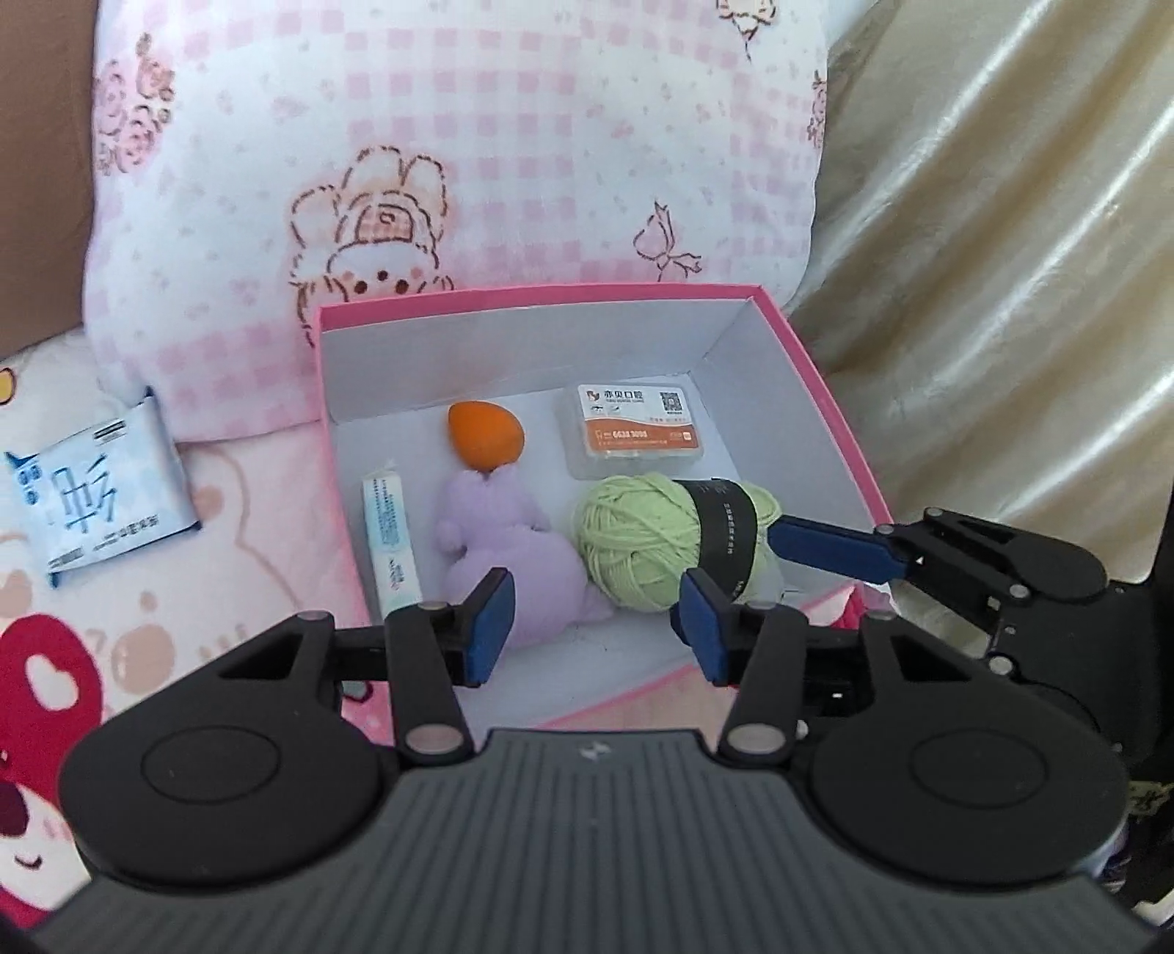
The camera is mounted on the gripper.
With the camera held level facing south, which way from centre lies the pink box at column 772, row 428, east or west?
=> West.
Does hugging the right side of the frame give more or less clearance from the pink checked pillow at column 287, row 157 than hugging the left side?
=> More.
